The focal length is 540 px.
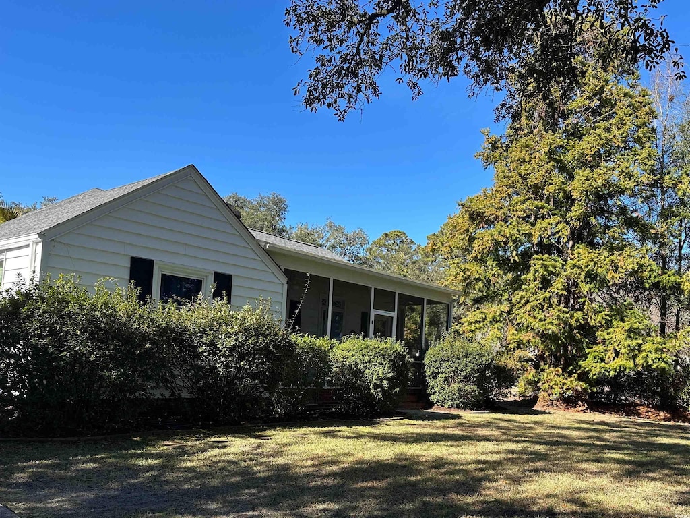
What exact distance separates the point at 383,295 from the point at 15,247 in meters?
12.0

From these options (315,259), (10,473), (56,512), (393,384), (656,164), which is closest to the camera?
(56,512)

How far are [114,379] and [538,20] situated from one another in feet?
22.9

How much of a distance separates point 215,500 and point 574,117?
14409mm

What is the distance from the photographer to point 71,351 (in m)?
6.35

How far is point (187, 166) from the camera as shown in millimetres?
9859

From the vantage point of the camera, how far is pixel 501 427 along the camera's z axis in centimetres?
959

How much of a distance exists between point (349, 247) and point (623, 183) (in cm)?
2774

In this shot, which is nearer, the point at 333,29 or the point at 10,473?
the point at 10,473

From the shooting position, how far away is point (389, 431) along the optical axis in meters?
8.52

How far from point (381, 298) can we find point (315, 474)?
13398mm

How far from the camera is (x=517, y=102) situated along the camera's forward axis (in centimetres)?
988

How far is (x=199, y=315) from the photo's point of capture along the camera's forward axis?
7.88 m

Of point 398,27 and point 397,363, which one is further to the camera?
point 397,363

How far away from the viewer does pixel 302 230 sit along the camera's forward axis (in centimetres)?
3988

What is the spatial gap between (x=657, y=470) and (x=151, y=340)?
20.8 feet

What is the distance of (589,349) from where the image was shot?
1368 centimetres

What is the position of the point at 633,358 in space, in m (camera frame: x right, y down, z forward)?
(7.11, 2.45, 13.22)

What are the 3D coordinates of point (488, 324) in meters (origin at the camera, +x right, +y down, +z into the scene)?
(3.97, 1.82, 14.89)

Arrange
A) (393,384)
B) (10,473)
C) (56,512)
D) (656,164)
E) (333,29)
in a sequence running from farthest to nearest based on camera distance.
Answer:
(656,164)
(393,384)
(333,29)
(10,473)
(56,512)

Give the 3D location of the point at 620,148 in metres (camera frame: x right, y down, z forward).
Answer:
(7.39, -2.97, 14.41)

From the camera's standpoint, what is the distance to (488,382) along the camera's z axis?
12.8 m
